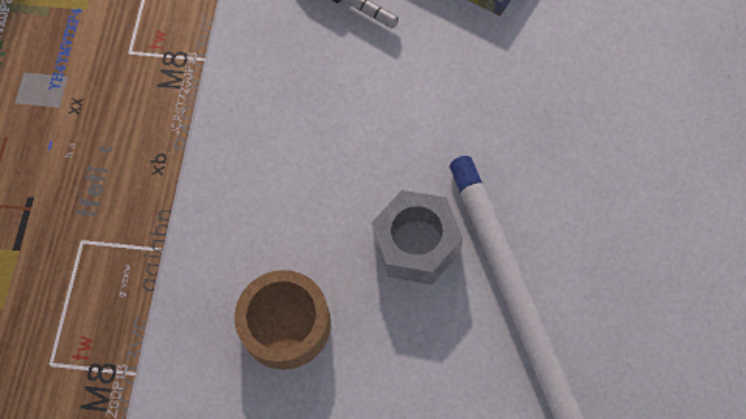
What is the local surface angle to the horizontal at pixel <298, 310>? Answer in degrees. 0
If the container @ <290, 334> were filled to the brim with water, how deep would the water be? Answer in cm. 1.1
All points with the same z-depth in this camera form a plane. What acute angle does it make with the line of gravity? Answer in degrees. 69
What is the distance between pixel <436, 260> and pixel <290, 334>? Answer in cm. 6.5
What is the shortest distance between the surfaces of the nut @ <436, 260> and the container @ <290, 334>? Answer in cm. 2.7
